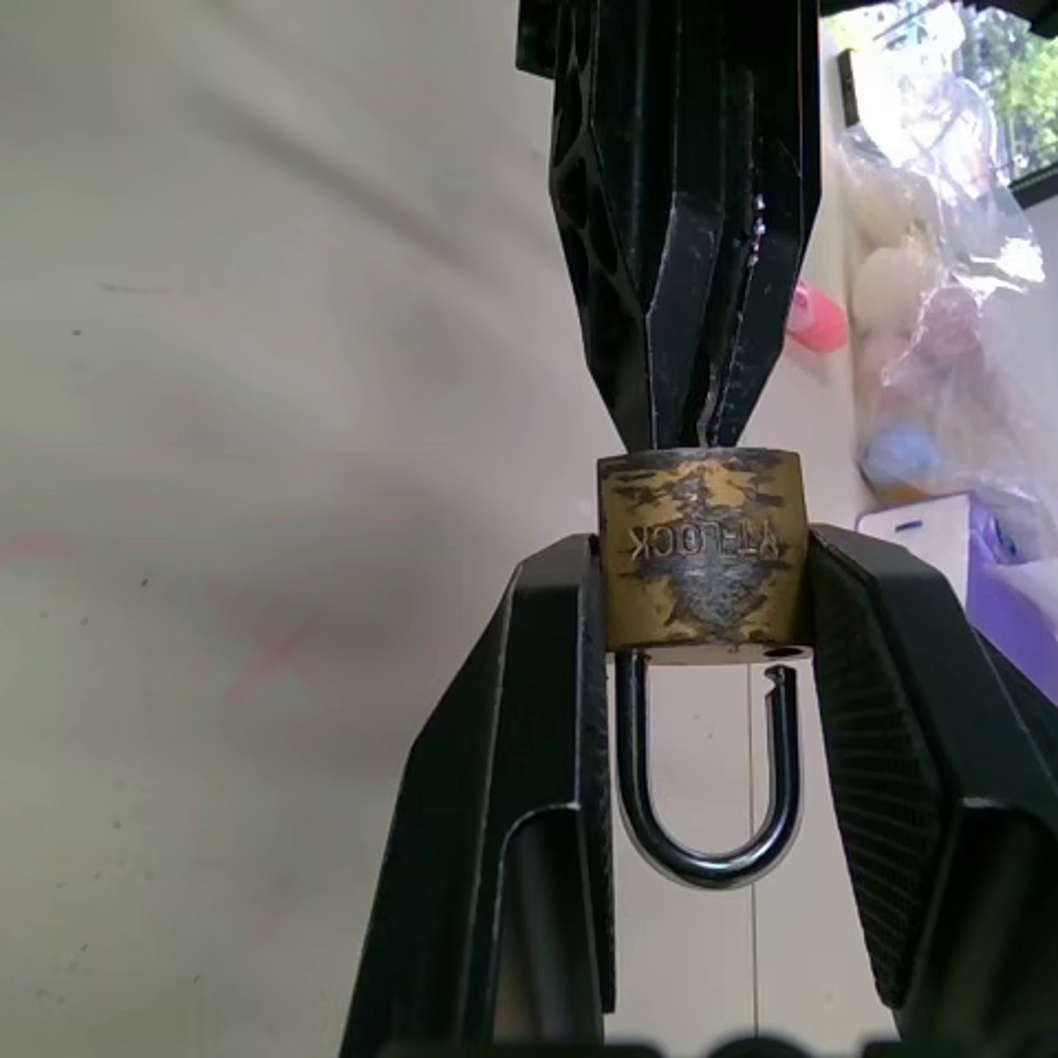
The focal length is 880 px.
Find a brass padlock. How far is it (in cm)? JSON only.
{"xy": [704, 552], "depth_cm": 9.2}
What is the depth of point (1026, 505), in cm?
48.1
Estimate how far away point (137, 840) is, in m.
0.15
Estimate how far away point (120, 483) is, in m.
0.17
